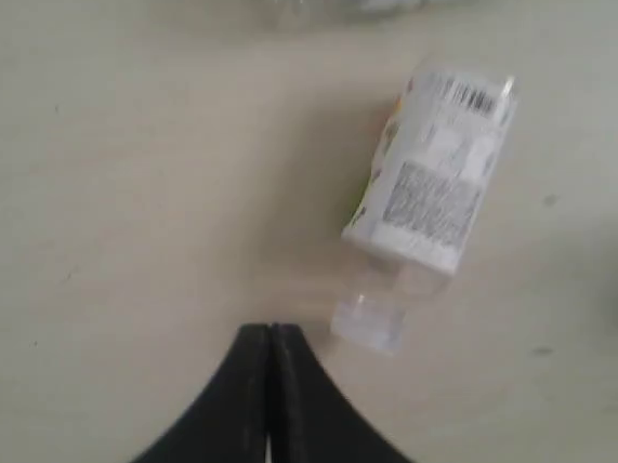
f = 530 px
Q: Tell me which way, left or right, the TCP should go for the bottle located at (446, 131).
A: For the bottle located at (446, 131), it's right.
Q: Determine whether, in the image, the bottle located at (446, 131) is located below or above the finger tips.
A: The bottle located at (446, 131) appears above the finger tips in the image.
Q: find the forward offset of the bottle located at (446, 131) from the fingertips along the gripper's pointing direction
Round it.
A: 7in or so.
